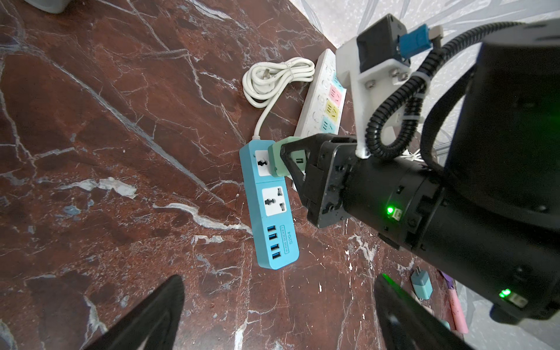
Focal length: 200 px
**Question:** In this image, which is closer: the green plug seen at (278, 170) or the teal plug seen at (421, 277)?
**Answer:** the green plug

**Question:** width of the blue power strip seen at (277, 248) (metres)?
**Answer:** 0.06 metres

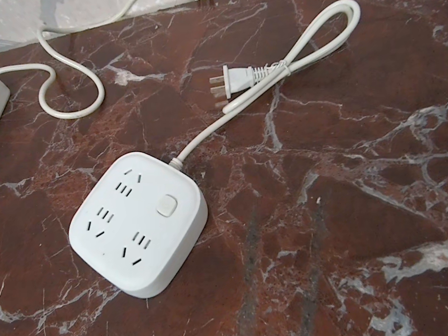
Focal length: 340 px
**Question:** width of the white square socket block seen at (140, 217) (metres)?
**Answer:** 0.10 metres

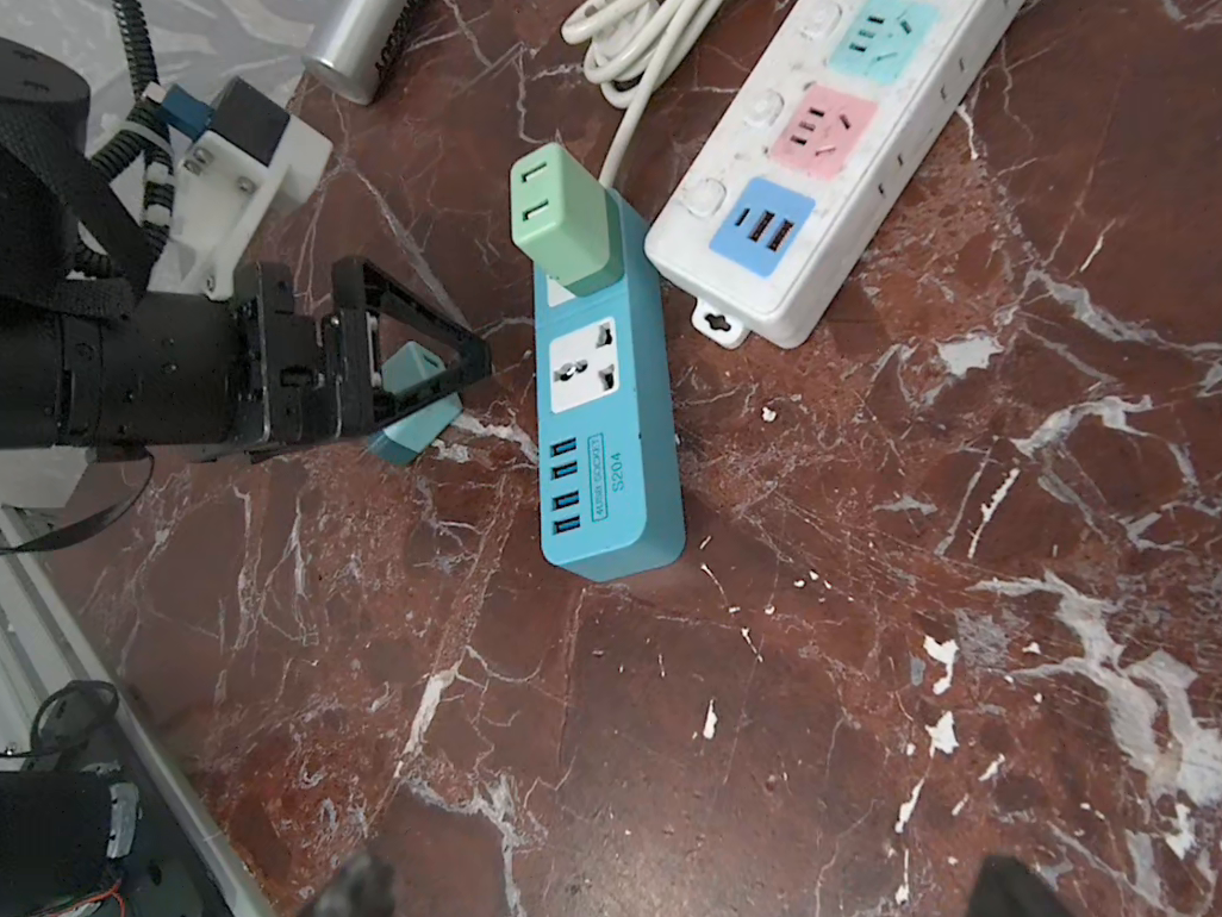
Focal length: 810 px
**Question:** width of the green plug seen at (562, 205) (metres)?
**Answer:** 0.04 metres

